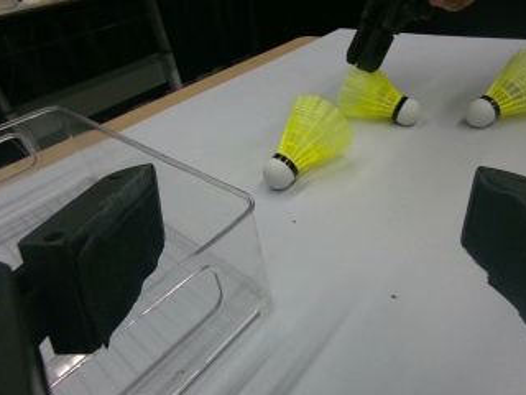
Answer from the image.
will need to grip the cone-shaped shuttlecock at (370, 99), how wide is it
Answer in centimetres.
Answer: My estimate is 4.4 centimetres.
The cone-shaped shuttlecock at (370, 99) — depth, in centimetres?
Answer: 37.5 centimetres.
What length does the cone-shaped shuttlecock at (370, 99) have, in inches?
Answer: It comes to about 3.3 inches.
